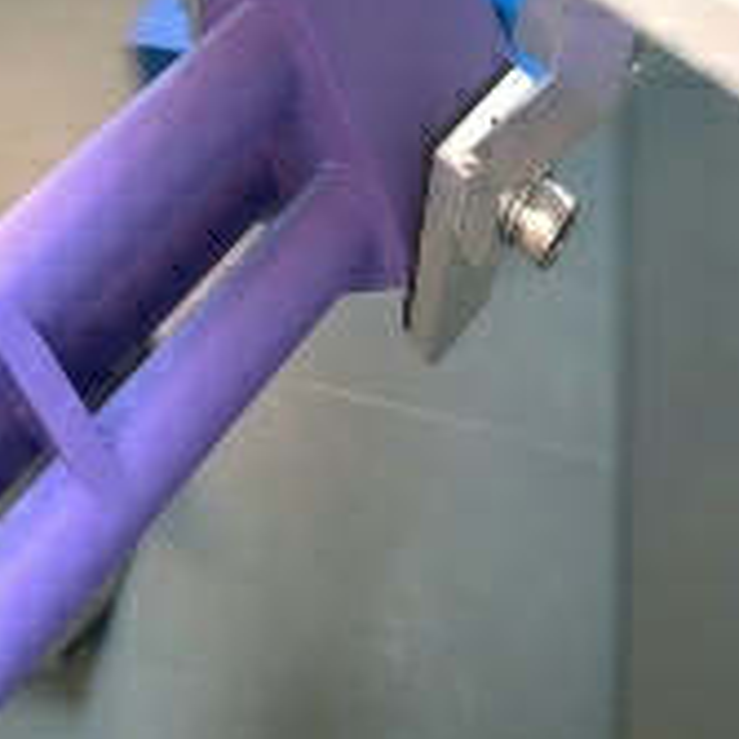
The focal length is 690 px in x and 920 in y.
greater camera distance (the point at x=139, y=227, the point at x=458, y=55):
the point at x=458, y=55
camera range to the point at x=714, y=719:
10 in
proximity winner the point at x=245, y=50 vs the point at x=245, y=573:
the point at x=245, y=50
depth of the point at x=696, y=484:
11 in
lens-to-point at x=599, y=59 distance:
4 in
